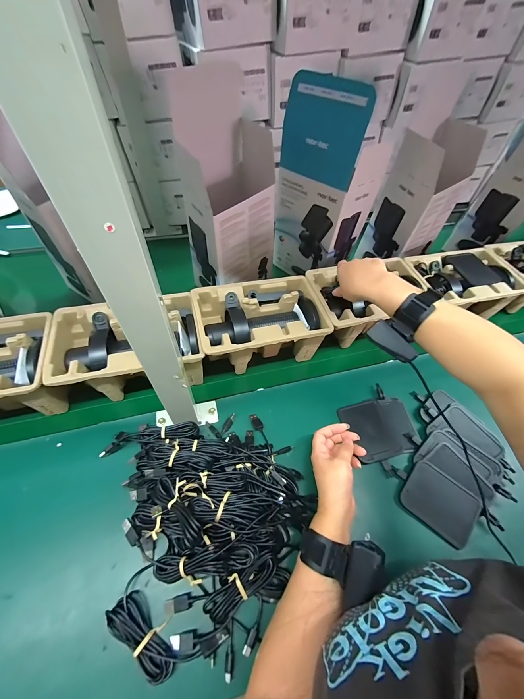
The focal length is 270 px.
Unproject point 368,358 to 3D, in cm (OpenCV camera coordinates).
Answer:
(22.2, 1.8, 56.8)

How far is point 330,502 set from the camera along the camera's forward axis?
1.119 feet

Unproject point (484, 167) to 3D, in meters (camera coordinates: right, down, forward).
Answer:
(0.696, -0.568, 0.855)

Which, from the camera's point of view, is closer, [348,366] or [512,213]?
[348,366]

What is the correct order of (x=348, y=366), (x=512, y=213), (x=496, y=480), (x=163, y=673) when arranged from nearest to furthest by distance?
(x=163, y=673) < (x=496, y=480) < (x=348, y=366) < (x=512, y=213)

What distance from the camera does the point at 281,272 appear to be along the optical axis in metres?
0.721

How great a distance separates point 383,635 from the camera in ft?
0.761

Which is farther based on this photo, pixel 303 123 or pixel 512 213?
pixel 512 213

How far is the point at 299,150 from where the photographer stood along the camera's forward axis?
0.490 m

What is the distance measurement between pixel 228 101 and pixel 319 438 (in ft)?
2.214

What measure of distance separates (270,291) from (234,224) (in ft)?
0.440

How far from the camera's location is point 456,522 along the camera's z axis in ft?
1.290

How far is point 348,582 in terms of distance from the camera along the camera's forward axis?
297 millimetres

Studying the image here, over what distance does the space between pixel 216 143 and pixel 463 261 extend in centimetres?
59.7

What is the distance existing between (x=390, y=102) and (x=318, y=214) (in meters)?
0.391

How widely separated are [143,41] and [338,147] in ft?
1.334

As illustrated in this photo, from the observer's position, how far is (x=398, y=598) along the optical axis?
262 millimetres

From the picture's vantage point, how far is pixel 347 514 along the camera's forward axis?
0.337m

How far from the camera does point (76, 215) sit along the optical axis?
0.159 metres

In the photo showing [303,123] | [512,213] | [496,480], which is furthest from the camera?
[512,213]

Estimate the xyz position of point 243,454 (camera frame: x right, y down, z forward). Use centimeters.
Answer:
(-2.7, 15.0, 39.2)

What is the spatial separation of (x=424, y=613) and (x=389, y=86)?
0.933 m

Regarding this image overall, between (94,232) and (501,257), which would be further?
(501,257)
